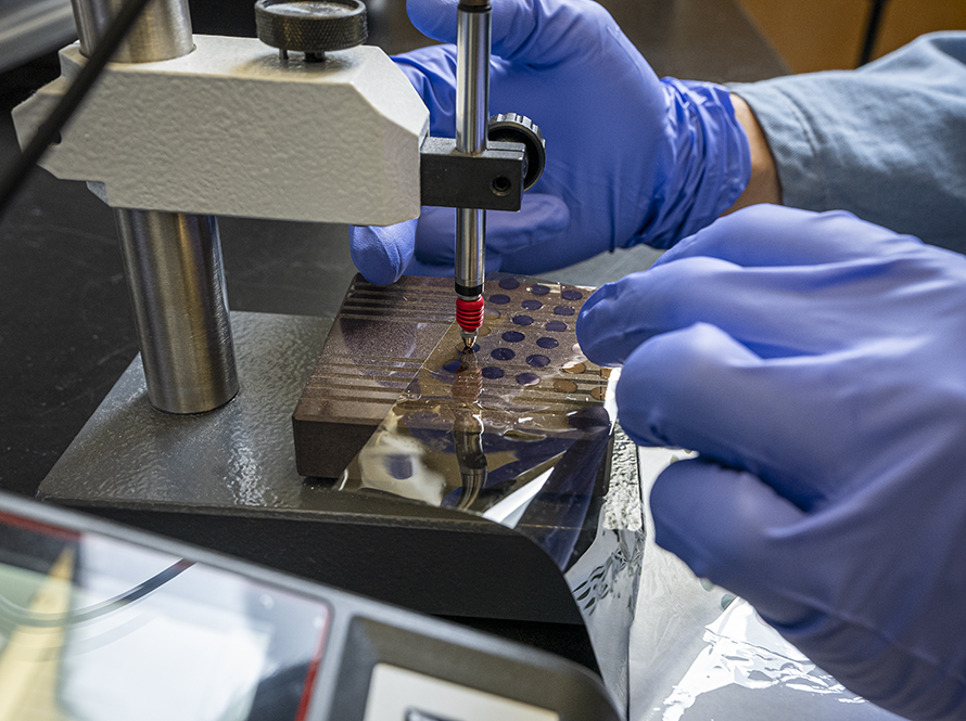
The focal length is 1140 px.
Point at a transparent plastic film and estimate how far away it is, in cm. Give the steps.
Position in the image: (525, 452)
Opposite edges: (454, 325), (626, 686)
Size in the image = sqrt((626 - 454)**2 + (686 - 325)**2) = 400 px
Actual size ~ 10.8 cm
Depth = focal length * actual size / size in the image = 1140 * 10.8 / 400 = 30.8 cm
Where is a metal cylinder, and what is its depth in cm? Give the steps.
Position in the image: (180, 309)
Opposite edges: (159, 211), (200, 411)
Size in the image = sqrt((200 - 159)**2 + (411 - 211)**2) = 204 px
Actual size ~ 5.8 cm
Depth = focal length * actual size / size in the image = 1140 * 5.8 / 204 = 32.4 cm
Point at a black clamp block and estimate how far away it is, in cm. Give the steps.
Position in the image: (472, 176)
Opposite edges: (419, 171), (522, 179)
Size in the image = sqrt((522 - 419)**2 + (179 - 171)**2) = 103 px
Actual size ~ 2.5 cm
Depth = focal length * actual size / size in the image = 1140 * 2.5 / 103 = 27.7 cm
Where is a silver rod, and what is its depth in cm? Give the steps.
Position in the image: (472, 133)
Opposite edges: (470, 287), (474, 10)
Size in the image = sqrt((474 - 470)**2 + (287 - 10)**2) = 277 px
Actual size ~ 6.8 cm
Depth = focal length * actual size / size in the image = 1140 * 6.8 / 277 = 28.0 cm
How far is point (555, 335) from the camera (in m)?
0.34
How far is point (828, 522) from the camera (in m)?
0.26
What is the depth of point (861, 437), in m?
0.26
